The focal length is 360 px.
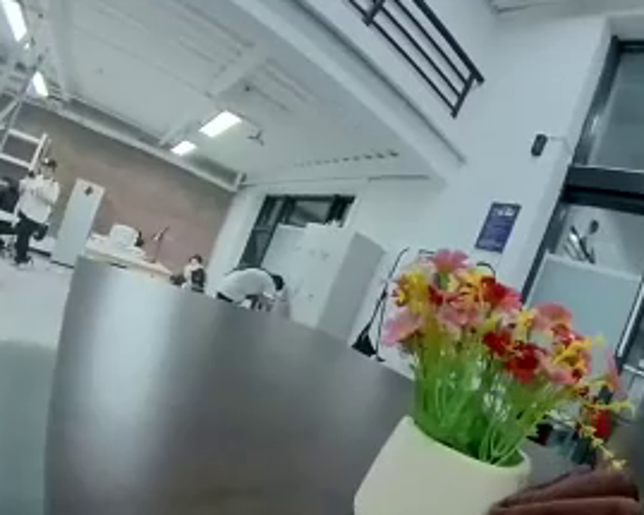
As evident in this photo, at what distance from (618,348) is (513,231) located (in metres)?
1.278

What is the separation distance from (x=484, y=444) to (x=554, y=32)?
466.9cm

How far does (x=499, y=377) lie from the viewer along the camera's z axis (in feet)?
0.591

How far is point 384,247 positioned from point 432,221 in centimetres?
62.5

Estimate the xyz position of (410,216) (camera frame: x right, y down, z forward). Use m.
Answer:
(0.898, -0.445, 3.788)

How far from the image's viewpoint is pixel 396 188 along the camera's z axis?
416.6cm

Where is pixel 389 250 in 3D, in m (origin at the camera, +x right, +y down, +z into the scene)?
(0.689, -0.087, 3.833)

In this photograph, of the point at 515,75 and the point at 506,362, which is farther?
the point at 515,75

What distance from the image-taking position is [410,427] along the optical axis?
7.61 inches

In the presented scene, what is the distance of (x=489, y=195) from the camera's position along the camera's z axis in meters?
3.085

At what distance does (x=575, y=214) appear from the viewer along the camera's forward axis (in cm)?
273.6

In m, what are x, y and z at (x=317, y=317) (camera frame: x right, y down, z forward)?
(-0.057, 0.573, 3.566)

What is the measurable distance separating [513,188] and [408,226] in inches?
45.83

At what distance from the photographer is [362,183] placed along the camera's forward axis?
4.740m

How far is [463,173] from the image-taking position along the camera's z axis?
3442 millimetres

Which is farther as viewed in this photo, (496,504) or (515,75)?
(515,75)

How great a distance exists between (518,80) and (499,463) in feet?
13.795

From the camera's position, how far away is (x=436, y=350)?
0.192 meters

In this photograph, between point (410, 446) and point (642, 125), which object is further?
point (642, 125)

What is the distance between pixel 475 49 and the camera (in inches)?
148.27

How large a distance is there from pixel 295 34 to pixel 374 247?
204.8 centimetres
